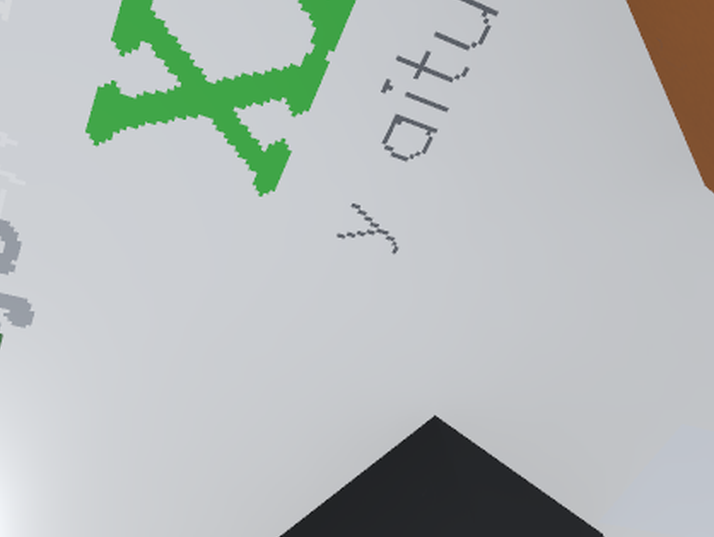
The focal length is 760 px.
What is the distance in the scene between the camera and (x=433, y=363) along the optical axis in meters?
0.102

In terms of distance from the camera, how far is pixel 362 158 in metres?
0.083

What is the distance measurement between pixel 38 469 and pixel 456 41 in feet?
0.249

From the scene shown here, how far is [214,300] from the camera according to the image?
9.0cm

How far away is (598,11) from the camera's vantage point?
0.257 feet

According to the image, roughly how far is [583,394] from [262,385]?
47 mm

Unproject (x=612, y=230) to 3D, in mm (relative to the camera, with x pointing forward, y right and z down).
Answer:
(94, 32, -5)

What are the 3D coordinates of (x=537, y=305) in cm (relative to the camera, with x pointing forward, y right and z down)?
(9.9, 2.4, 0.5)

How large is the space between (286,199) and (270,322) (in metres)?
0.017

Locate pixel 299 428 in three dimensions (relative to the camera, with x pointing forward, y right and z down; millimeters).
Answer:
(104, -8, 22)

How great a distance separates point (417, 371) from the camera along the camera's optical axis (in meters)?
0.102

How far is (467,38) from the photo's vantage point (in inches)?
3.05

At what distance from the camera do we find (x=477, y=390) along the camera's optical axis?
0.106 metres

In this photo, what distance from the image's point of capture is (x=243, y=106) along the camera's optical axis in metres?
0.078

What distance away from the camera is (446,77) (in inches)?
3.13
